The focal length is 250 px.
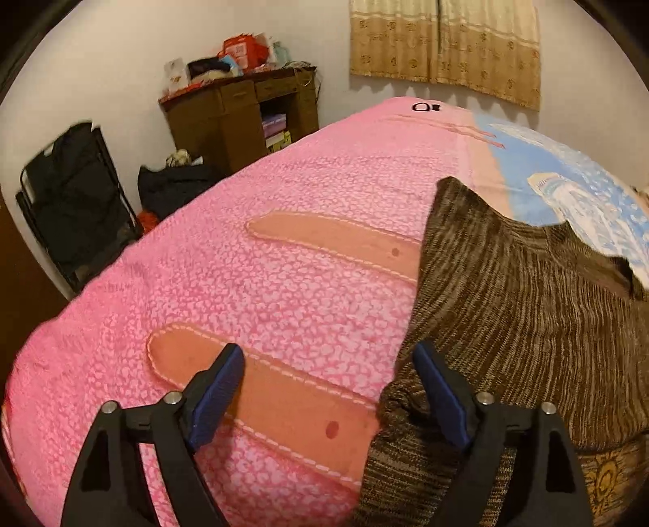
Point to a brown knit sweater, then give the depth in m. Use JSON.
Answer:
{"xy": [527, 308], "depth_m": 0.123}

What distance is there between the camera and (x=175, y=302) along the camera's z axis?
5.78 inches

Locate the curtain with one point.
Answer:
[445,44]

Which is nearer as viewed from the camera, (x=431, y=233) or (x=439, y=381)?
(x=439, y=381)

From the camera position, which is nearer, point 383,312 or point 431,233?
point 383,312

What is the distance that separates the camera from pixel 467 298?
132 millimetres

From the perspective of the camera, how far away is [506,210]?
196 millimetres

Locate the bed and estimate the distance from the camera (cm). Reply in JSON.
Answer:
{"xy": [283, 283], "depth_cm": 14.5}

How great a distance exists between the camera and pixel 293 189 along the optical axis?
0.735 ft

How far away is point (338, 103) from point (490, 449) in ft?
7.648

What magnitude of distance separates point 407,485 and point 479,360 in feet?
0.234

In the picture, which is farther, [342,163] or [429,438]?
[342,163]

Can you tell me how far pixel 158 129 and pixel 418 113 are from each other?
5.262 ft

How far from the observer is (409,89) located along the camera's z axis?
1.431 metres

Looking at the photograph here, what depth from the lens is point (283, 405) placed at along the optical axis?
0.108 meters

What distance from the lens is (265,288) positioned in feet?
0.474

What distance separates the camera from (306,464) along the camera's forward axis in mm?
89

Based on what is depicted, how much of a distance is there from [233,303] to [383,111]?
25.52 inches

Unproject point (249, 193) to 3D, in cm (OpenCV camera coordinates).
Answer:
(-7.6, -8.5, 22.7)

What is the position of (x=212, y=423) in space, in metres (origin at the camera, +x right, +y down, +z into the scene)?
(-0.041, 0.052, 0.072)
